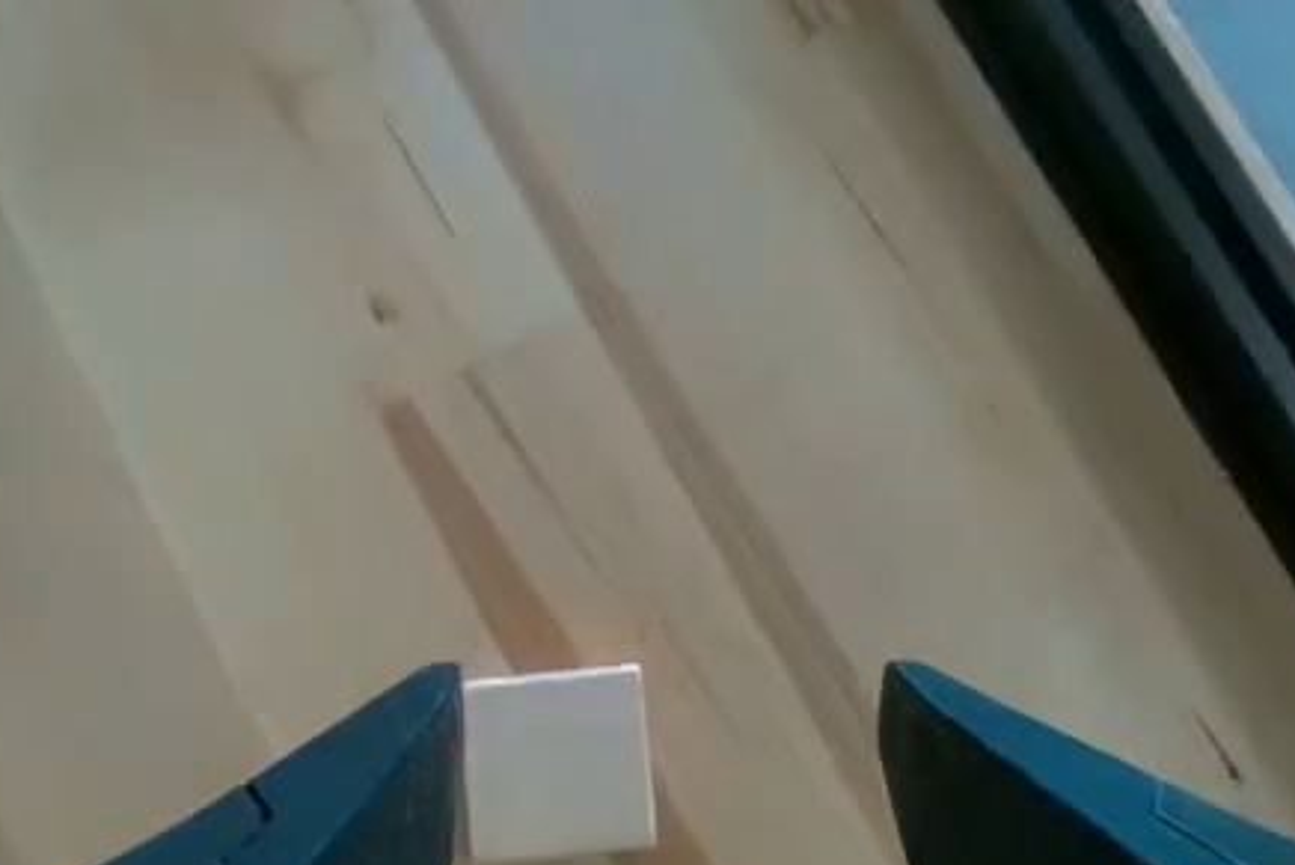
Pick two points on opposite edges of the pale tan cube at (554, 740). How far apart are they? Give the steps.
True span ≈ 3.2 cm
Edges: (548, 674), (565, 857)
Span in pixels = √((565 - 548)² + (857 - 674)²) = 184 px
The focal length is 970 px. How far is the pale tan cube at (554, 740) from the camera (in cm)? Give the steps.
Depth = focal length × true span / span in pixels = 970 × 3.2 / 184 = 16.9 cm
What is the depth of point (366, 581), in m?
0.17
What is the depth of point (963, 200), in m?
0.19
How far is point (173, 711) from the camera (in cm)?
16.9
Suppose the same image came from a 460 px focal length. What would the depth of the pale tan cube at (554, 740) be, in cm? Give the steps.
Depth = focal length × true span / span in pixels = 460 × 3.2 / 184 = 8.0 cm
